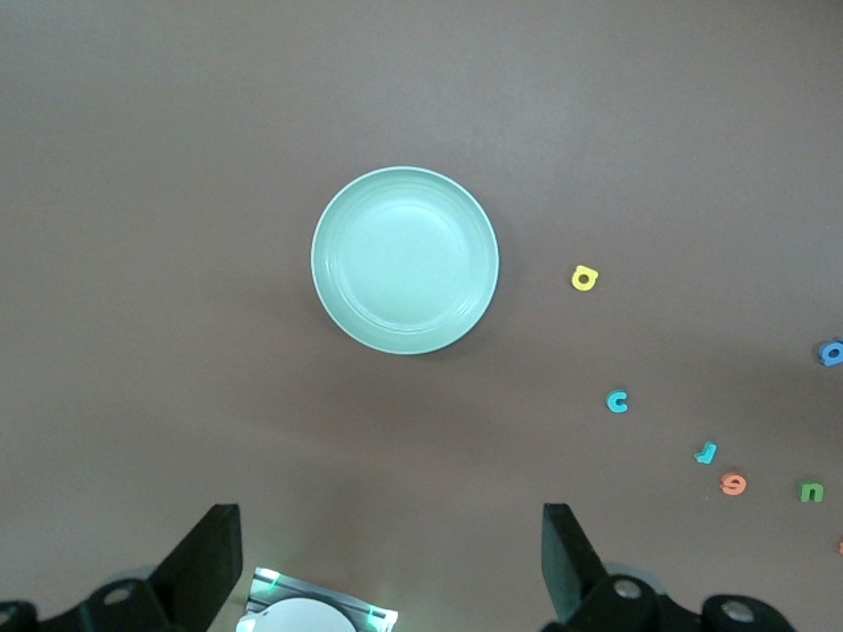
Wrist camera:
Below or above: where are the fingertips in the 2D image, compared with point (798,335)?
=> In the 2D image, the fingertips are below point (798,335).
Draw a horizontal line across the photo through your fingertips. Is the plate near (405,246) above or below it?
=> In the photo, the plate near (405,246) is above the fingertips.
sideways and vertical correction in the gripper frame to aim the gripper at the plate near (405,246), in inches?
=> Aligning the claw with the plate near (405,246) in the gripper's frame takes 0.5 inches left and 4.3 inches up.
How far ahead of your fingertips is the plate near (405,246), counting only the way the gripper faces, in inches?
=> Only counting the approach direction, the plate near (405,246) is forward of the fingertip plane by 15.6 inches.
